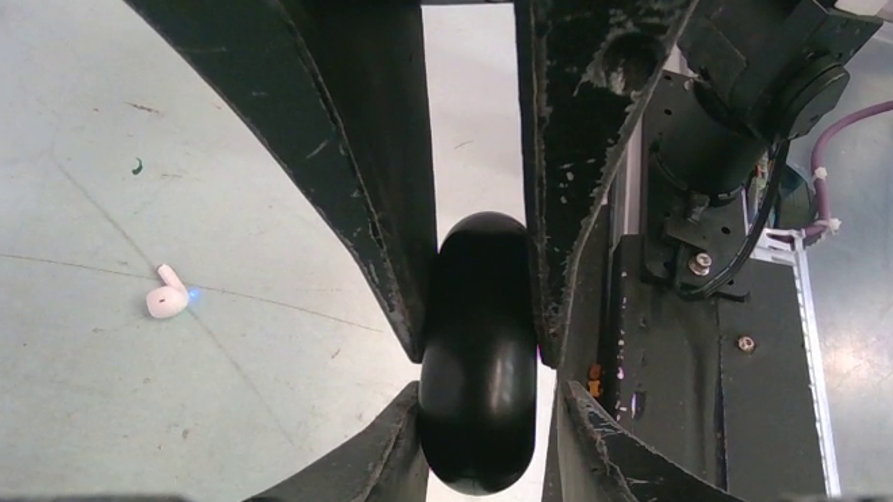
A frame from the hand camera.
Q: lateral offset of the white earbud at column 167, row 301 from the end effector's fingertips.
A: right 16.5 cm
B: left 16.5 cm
B

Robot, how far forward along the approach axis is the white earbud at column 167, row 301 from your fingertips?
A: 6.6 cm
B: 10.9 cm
B

